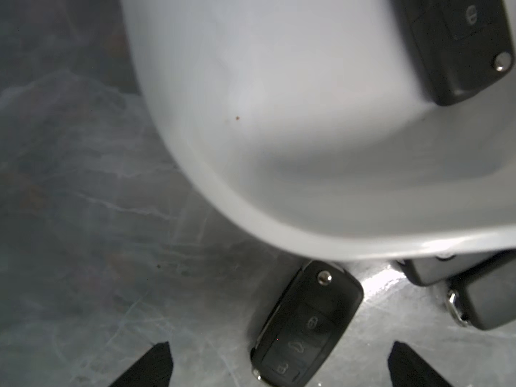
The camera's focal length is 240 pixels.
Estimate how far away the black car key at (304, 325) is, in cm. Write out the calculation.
True size: about 6.7 cm
Endpoints: (268, 384), (341, 268)
Size in pixels = sqrt((341 - 268)^2 + (384 - 268)^2) = 137 px
Distance from the camera = focal length * true size / size in pixels = 240 * 6.7 / 137 = 11.7 cm
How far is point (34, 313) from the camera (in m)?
0.130
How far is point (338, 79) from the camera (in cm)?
11.4
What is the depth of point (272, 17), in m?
0.108
